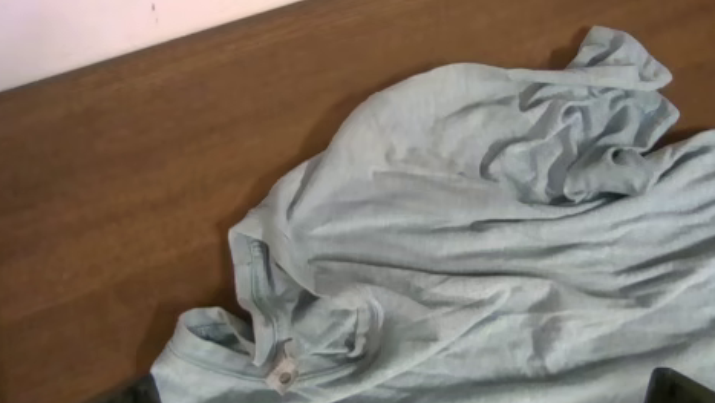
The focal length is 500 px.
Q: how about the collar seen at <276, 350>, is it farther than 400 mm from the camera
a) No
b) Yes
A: a)
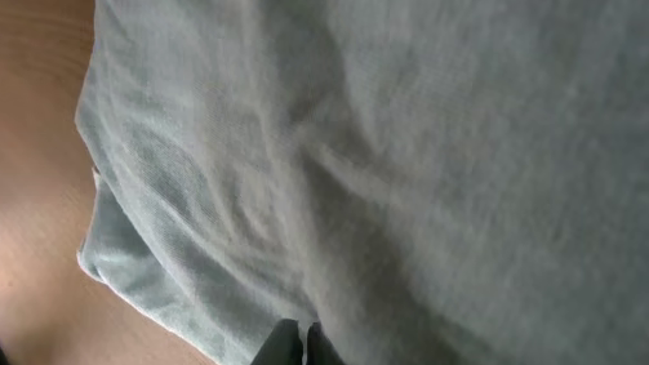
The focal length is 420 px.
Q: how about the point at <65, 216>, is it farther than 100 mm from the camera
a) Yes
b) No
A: a)
